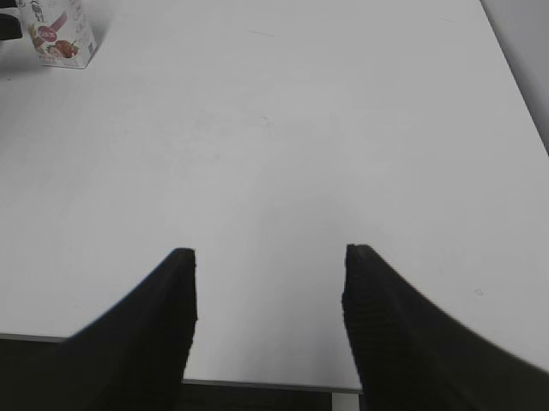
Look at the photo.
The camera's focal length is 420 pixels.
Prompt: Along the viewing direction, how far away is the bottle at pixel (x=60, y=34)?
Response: 444 millimeters

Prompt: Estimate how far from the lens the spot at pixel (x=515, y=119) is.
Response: 485 millimeters

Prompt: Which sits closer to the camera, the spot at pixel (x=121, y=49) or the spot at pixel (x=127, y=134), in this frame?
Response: the spot at pixel (x=127, y=134)

